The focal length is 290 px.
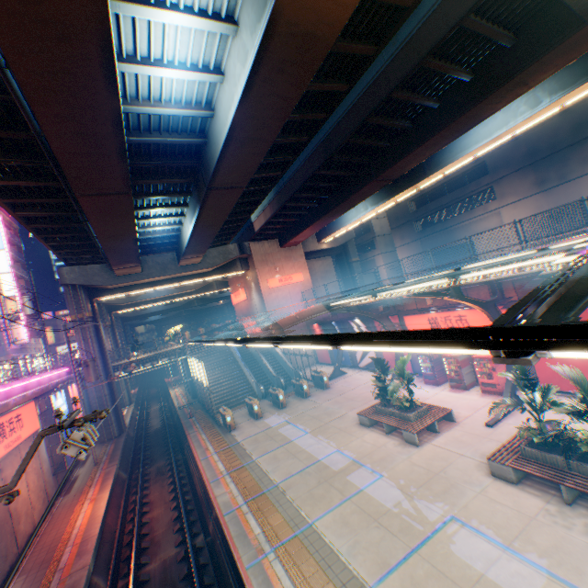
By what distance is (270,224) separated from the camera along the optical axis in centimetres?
2947

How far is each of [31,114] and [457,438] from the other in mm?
18689

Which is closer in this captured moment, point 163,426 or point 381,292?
point 381,292

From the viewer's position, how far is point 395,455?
40.5 feet

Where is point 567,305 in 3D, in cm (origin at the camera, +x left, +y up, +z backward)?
(-249, -10, -268)

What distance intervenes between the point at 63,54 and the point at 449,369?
20.8 m

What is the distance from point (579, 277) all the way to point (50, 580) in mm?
17034

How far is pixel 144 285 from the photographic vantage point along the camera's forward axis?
95.0 feet

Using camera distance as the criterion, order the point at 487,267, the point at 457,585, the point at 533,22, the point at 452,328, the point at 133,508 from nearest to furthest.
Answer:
the point at 452,328 → the point at 487,267 → the point at 457,585 → the point at 533,22 → the point at 133,508

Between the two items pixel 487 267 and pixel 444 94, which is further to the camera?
pixel 444 94

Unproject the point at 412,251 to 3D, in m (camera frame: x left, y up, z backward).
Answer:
(-17.76, 6.38, -43.88)

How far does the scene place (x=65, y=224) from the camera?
57.8 feet

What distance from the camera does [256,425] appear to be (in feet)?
64.4

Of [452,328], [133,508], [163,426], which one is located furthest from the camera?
[163,426]

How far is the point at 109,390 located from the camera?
85.3 ft

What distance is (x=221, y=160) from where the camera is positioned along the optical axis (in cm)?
1244

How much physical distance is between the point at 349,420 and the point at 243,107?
15.9 m

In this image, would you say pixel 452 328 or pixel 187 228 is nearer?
pixel 452 328

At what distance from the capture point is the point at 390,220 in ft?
152

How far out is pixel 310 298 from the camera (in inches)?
1369

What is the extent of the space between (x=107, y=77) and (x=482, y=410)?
1880 cm

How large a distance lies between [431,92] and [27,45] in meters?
15.5

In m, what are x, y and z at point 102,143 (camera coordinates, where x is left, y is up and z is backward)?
(6.26, 4.91, -9.61)
